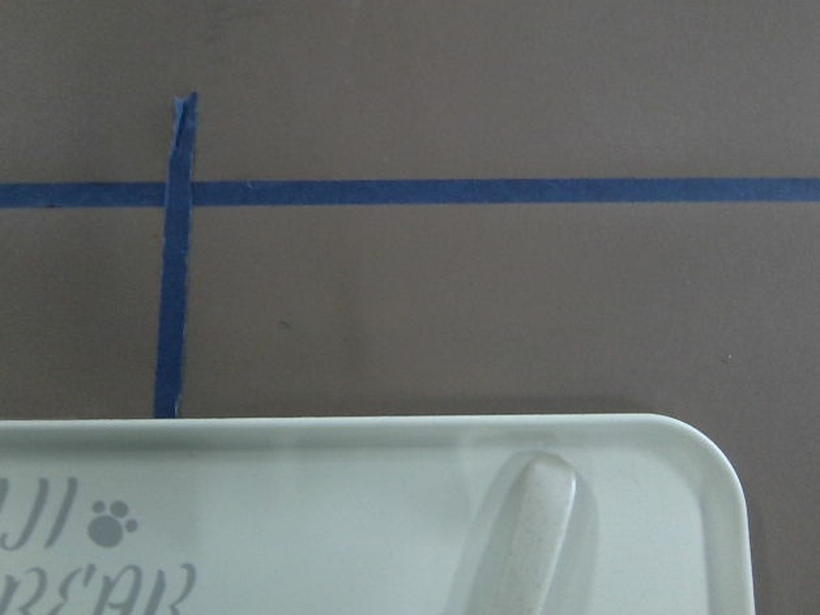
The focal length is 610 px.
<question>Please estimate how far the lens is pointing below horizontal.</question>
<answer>80°</answer>
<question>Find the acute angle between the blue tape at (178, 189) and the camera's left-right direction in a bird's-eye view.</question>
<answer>89°</answer>
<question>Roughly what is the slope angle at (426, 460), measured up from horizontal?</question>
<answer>1°</answer>
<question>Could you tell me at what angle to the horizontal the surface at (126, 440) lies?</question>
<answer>25°</answer>
